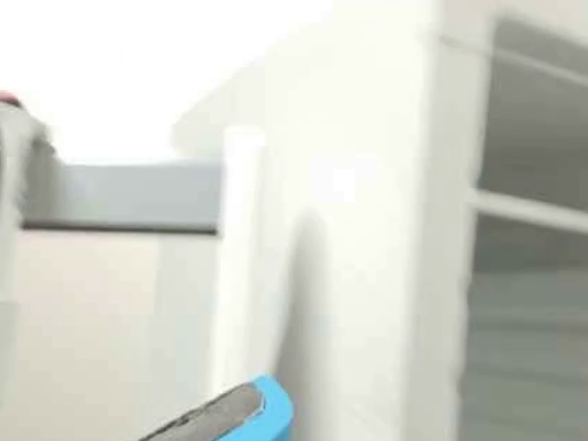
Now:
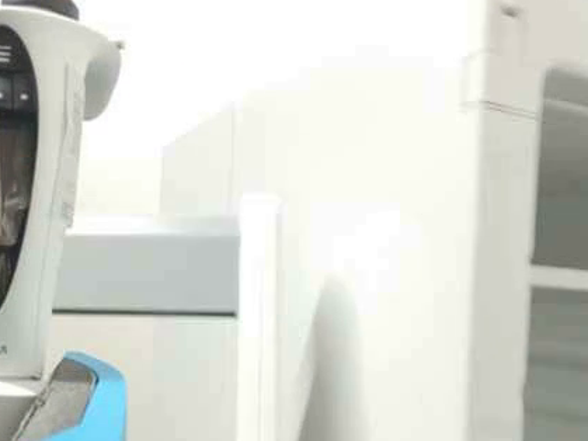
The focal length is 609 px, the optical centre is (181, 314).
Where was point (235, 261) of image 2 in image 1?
[220, 185]
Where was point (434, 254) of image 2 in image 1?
[390, 172]
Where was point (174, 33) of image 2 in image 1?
[191, 35]
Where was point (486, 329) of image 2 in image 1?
[431, 232]
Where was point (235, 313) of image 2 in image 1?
[217, 231]
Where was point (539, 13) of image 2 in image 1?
out of view
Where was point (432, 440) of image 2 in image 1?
[383, 333]
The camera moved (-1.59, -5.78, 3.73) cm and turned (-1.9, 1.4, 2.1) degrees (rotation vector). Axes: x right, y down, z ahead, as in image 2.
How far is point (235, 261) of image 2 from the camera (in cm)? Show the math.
In image 1: (220, 185)
Lens distortion: small
With the camera's turn undone = (220, 185) rotated by (1.9, -1.4, -2.1) degrees = (200, 163)
Parallax in y = 163 - 261 = -98 px
Pixels from centre = 163 - 314 = -151 px
Depth = (focal length * move down - pixels from centre * move ahead) / parallax = (609 * (-5.78) - (-151) * 3.73) / (-98) = (-3520.02 - (-563.23)) / (-98) = -2956.79 / (-98) = 30.2 cm
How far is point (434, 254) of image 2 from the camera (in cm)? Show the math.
In image 1: (390, 172)
Lens distortion: small
With the camera's turn undone = (390, 172) rotated by (1.9, -1.4, -2.1) degrees = (370, 144)
Parallax in y = 144 - 254 = -110 px
Pixels from centre = 144 - 314 = -170 px
Depth = (focal length * move down - pixels from centre * move ahead) / parallax = (609 * (-5.78) - (-170) * 3.73) / (-110) = (-3520.02 - (-634.1)) / (-110) = -2885.92 / (-110) = 26.2 cm
